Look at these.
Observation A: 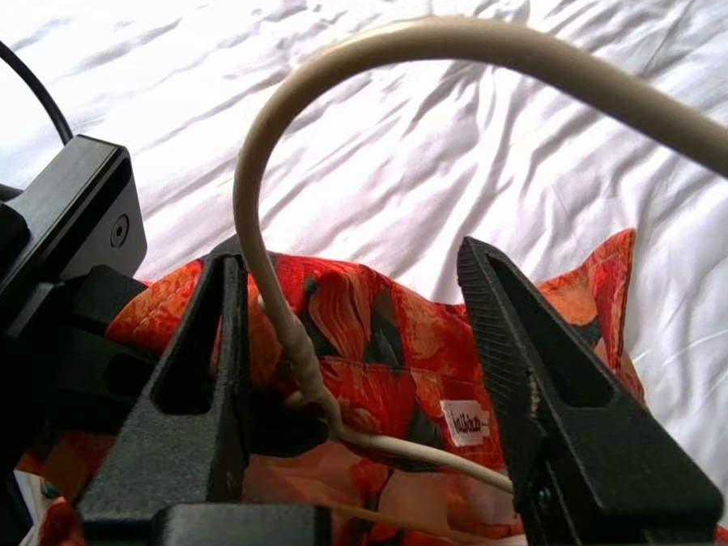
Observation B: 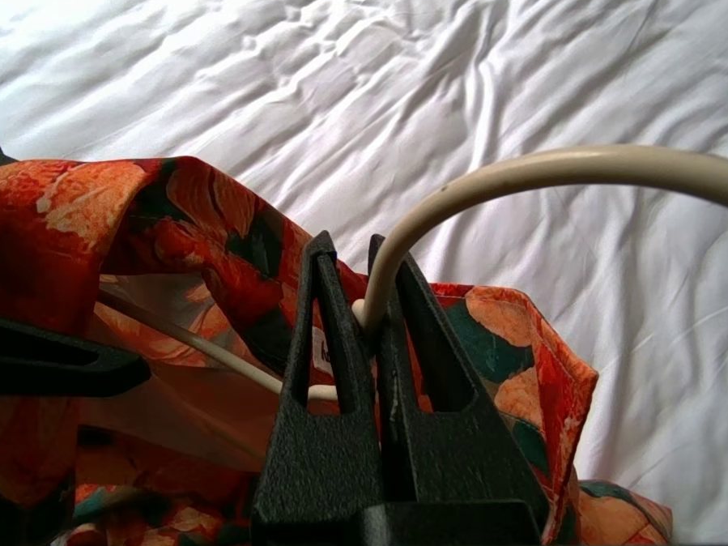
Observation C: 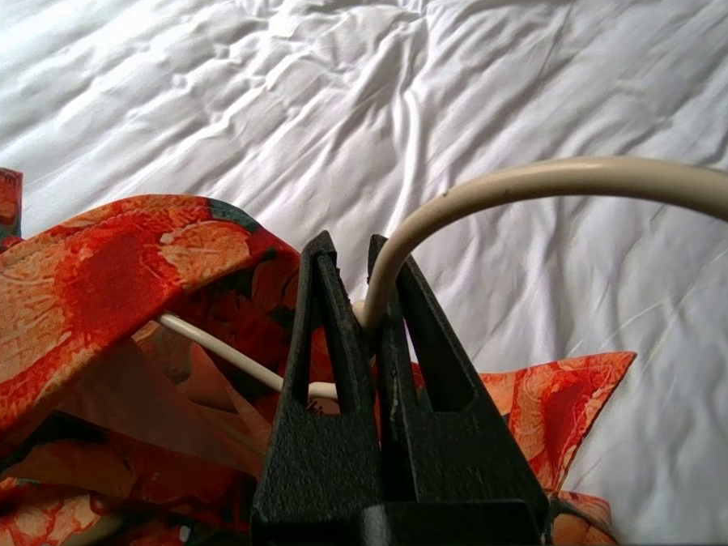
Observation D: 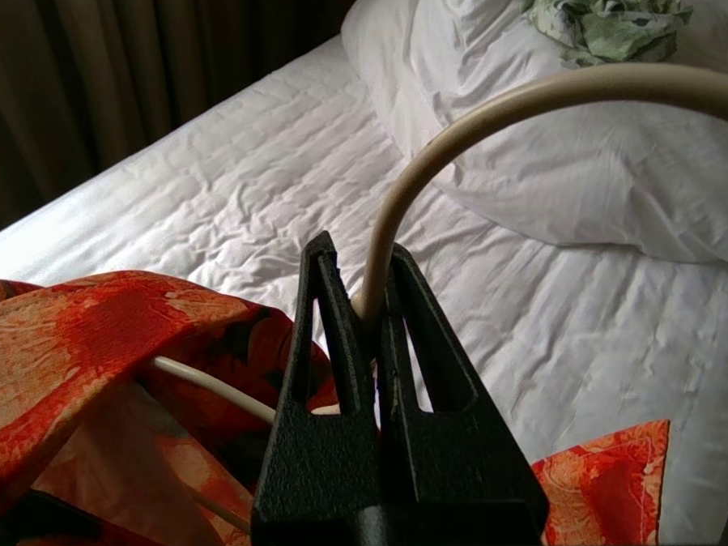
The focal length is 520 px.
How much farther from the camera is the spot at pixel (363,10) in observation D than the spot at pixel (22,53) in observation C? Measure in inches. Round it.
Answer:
31in
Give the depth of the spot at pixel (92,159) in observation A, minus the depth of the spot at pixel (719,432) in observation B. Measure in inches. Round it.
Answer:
-13in
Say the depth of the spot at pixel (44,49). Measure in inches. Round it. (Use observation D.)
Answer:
~66in
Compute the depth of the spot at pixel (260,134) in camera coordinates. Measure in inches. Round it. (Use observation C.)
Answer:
~23in
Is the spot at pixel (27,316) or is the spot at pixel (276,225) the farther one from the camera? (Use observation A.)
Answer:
the spot at pixel (276,225)
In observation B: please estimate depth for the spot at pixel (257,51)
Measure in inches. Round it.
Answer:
~23in
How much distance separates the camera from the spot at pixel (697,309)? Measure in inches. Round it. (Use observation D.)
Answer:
~39in
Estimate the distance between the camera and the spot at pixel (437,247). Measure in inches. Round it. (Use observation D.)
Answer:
~40in
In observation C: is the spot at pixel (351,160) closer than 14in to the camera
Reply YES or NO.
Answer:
NO
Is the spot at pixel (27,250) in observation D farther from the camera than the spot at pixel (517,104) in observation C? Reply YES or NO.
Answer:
YES
